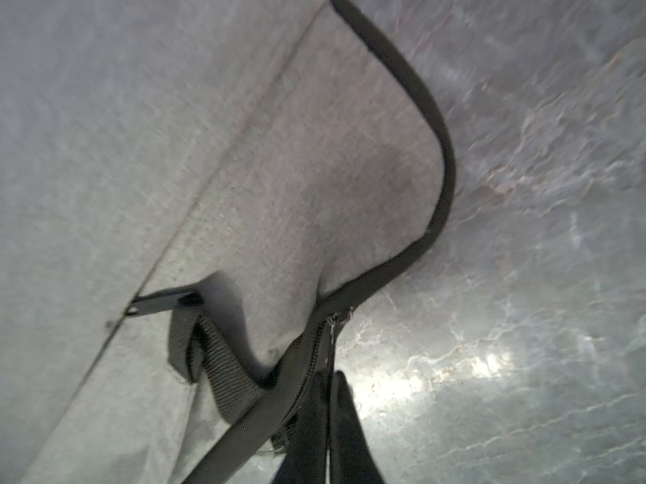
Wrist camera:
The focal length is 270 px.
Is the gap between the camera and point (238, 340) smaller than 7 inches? Yep.
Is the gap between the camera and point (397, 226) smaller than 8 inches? Yep.
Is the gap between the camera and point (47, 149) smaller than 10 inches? Yep.
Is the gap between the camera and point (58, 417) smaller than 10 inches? Yep.
